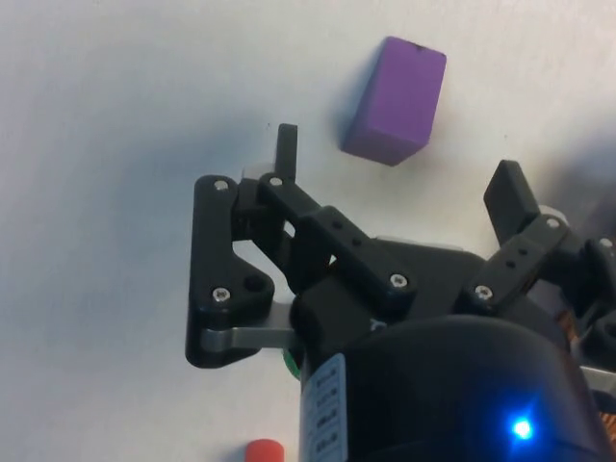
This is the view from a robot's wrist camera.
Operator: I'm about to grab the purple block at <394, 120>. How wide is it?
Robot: 3.3 centimeters
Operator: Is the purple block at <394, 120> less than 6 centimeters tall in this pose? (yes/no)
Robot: Yes
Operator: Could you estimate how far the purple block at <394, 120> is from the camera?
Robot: 24.7 centimeters
